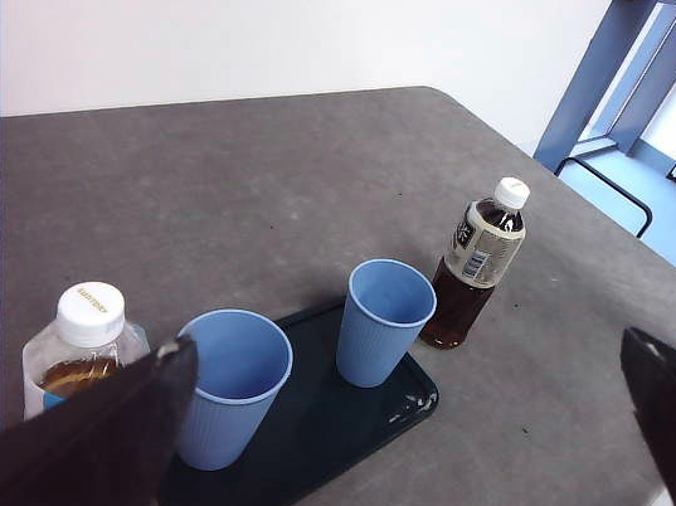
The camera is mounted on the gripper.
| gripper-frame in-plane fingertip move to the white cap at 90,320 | left: 0.161 m, then down: 0.080 m |
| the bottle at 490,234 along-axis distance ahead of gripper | 0.405 m |
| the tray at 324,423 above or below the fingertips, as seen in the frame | below |
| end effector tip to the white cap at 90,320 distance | 0.230 m |
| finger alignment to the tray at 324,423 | left: 0.080 m, then down: 0.292 m |
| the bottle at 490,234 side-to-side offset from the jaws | right: 0.076 m |
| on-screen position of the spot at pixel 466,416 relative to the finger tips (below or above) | below |
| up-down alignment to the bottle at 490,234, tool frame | down: 0.144 m |
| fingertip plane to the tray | 0.314 m |
